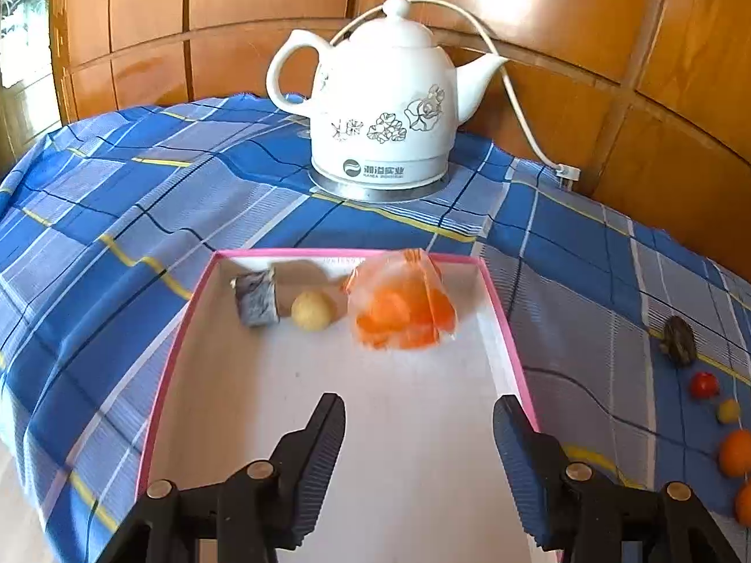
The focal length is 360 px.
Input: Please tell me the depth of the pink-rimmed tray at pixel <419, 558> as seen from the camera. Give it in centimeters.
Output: 13.6
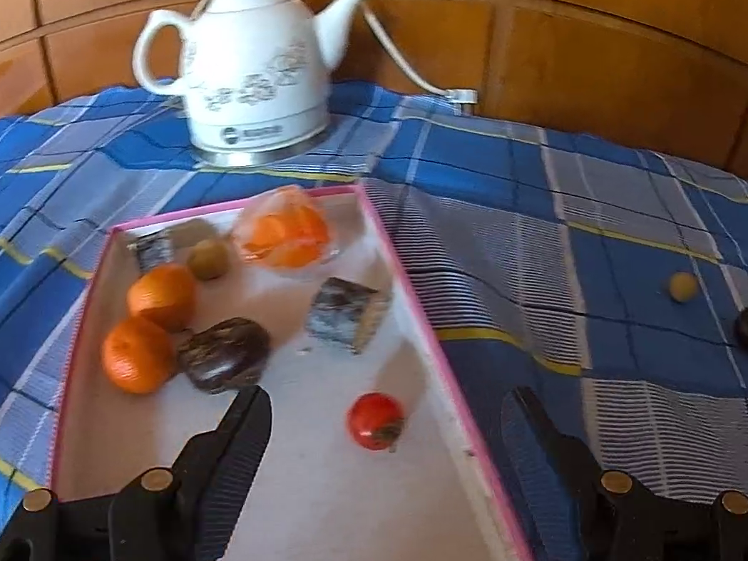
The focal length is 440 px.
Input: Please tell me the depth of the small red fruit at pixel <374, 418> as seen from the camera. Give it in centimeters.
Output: 18.0
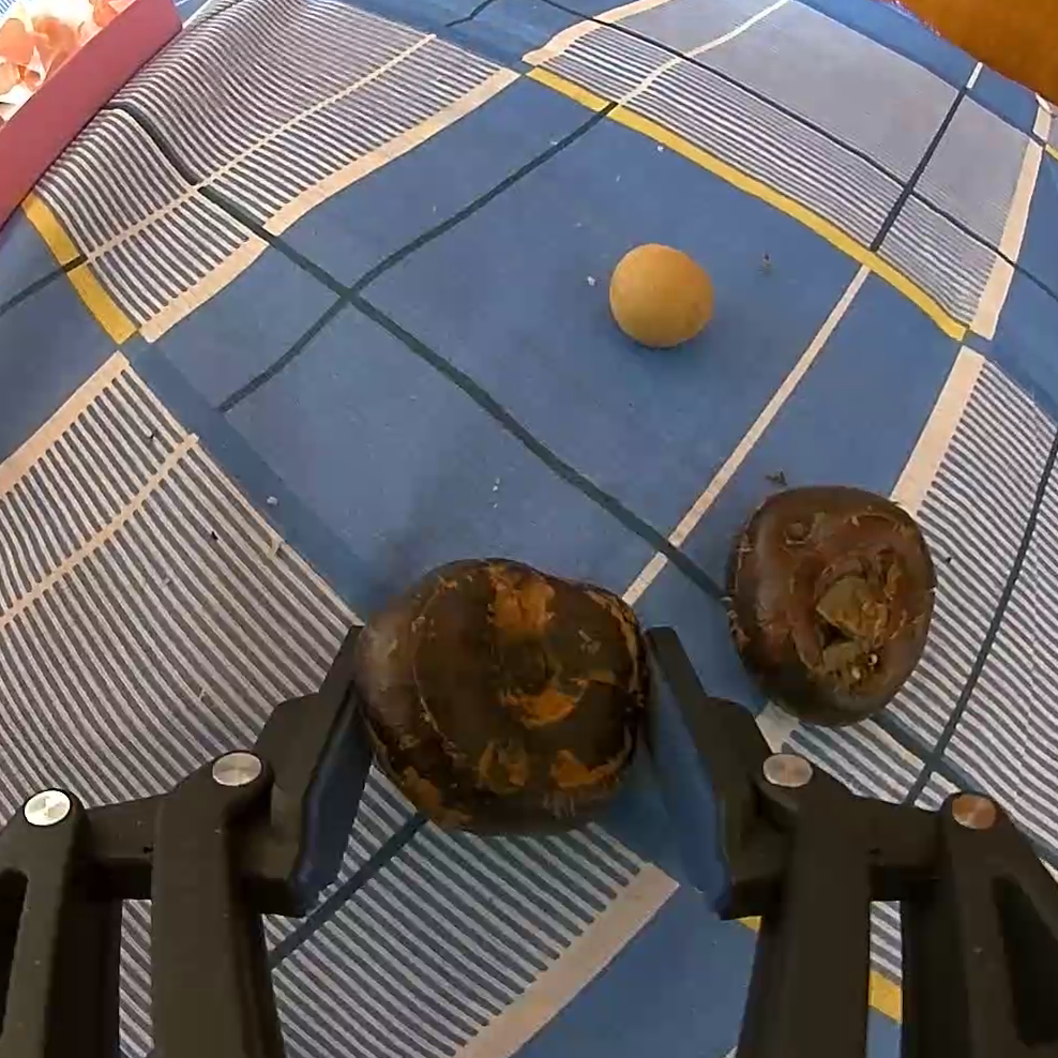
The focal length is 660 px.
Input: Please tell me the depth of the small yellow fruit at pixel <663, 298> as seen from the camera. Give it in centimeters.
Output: 14.0
